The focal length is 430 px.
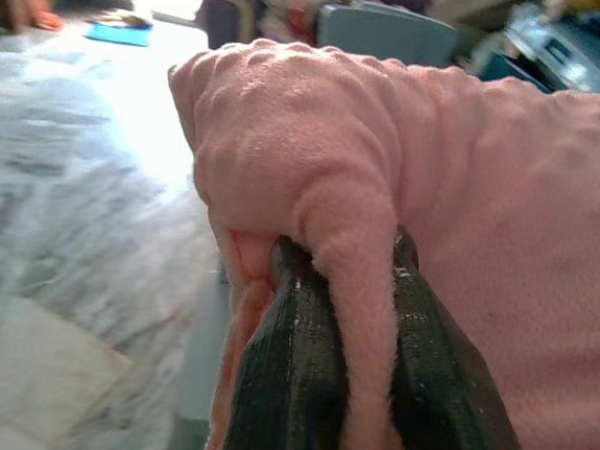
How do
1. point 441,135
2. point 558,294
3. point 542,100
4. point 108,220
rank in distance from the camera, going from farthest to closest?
point 108,220
point 542,100
point 441,135
point 558,294

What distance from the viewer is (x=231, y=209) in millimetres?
100

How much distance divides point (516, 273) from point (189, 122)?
11.3 centimetres

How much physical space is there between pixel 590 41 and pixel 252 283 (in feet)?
3.700

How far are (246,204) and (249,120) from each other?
21mm

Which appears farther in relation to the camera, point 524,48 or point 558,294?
point 524,48

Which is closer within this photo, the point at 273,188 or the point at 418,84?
the point at 273,188

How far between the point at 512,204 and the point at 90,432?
0.966m

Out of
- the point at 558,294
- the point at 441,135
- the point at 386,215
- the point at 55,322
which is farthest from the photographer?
the point at 55,322

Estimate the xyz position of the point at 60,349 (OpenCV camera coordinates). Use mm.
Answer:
(-529, 275, 947)

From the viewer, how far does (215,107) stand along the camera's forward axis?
0.119 meters

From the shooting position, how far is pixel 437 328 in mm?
61

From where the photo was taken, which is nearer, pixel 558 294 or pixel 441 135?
pixel 558 294

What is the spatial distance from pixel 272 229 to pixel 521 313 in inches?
2.48

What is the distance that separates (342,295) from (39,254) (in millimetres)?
1273

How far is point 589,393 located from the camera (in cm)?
8.5

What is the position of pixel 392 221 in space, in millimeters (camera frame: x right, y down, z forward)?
(17, 0, 76)

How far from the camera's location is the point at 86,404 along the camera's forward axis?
0.880 meters

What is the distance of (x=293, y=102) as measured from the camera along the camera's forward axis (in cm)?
9.7

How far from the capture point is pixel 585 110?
148mm

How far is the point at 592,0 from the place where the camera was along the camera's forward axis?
0.990 metres

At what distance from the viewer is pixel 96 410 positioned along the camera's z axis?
2.868 feet

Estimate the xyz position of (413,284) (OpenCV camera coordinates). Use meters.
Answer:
(0.018, 0.010, 0.067)
